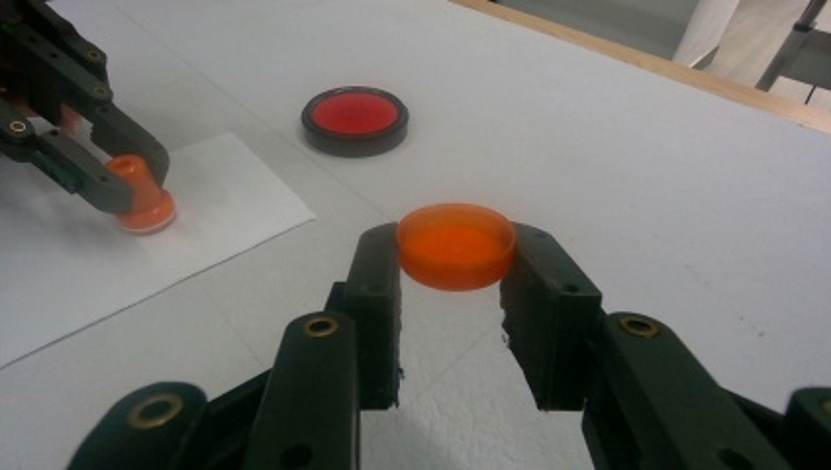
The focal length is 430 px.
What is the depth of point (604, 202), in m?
0.240
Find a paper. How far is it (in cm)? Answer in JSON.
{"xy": [81, 269], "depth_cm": 19.2}
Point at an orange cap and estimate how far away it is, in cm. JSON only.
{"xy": [151, 214], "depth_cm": 20.5}
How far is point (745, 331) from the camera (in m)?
0.181
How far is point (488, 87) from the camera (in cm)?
33.5
